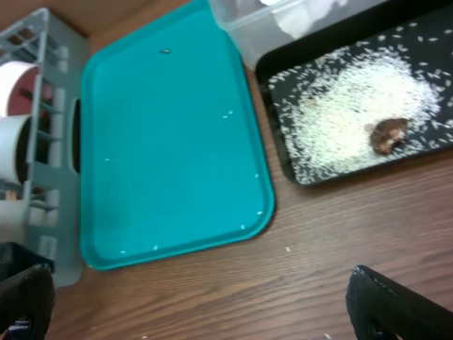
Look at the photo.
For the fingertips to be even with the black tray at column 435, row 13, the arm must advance 33.3cm.
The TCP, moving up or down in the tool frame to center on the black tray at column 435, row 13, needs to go 8.9cm up.
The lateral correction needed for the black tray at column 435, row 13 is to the right.
